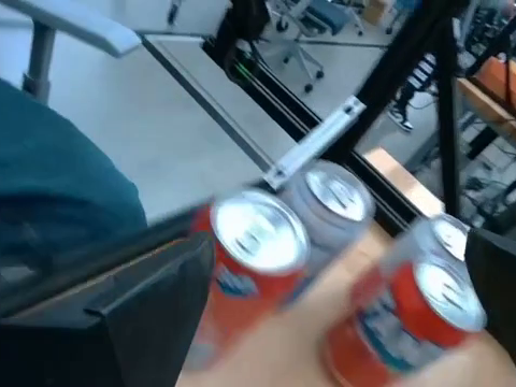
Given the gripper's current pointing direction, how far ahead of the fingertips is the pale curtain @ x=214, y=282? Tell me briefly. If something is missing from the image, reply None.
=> None
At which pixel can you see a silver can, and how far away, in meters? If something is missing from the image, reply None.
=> x=332, y=199, 0.244m
